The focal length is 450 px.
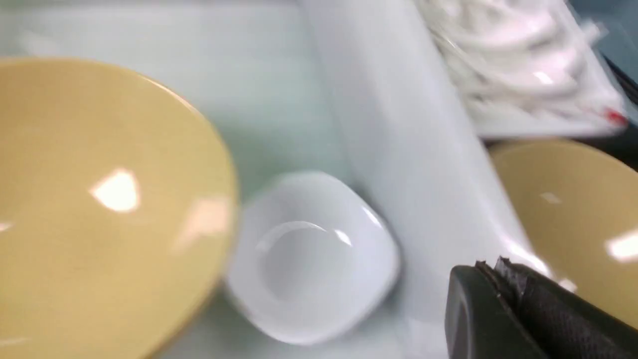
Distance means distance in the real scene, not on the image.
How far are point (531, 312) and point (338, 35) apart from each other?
0.34 metres

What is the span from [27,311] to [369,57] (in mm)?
290

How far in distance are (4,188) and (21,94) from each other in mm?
67

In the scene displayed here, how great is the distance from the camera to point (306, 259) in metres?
0.36

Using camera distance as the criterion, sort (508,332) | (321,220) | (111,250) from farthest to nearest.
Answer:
(321,220)
(111,250)
(508,332)

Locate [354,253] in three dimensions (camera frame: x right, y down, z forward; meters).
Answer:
(0.026, 0.054, 0.357)

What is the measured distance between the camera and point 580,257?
43.0 centimetres

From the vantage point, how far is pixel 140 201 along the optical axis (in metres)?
0.30

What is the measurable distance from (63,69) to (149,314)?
0.17 m

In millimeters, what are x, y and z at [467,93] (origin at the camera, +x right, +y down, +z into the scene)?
(143, -90, 442)

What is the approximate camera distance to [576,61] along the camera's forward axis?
0.47m

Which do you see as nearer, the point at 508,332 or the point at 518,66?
the point at 508,332

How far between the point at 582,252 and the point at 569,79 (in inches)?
6.81

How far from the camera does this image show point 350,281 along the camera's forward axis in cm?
34.3

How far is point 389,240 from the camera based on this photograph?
0.35 metres

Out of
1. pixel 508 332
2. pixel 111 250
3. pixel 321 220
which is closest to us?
pixel 508 332

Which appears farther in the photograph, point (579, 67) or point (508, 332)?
point (579, 67)

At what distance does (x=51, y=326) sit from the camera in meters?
0.26

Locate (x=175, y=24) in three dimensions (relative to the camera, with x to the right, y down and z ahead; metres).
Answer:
(-0.156, -0.173, 0.485)

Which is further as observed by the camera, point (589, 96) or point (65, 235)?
point (589, 96)

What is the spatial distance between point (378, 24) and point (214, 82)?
191mm

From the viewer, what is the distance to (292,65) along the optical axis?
49.0cm

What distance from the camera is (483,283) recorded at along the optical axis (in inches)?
4.02
